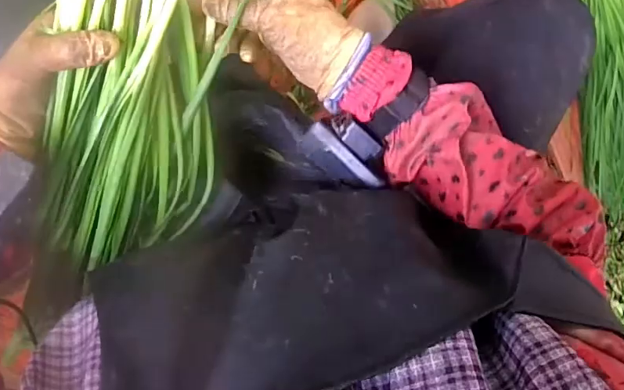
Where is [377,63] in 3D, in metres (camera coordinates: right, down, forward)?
(0.046, -0.089, 0.317)

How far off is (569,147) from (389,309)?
0.55 m

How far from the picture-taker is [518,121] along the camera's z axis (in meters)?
0.41

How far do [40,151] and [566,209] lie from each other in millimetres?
382

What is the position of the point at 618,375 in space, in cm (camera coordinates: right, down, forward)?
(17.1, 10.4, 21.3)

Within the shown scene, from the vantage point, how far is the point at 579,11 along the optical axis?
1.290 feet

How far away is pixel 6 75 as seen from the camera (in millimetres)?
256

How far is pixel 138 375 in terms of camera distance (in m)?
0.21

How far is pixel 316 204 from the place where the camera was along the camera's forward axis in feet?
0.97

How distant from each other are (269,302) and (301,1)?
0.648ft

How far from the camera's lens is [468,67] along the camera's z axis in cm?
43.4

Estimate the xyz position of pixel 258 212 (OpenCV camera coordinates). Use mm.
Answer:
(-45, 15, 406)

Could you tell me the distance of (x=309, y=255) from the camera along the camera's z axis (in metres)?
0.26

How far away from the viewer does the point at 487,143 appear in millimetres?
332

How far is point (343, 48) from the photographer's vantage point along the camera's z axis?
0.31 meters
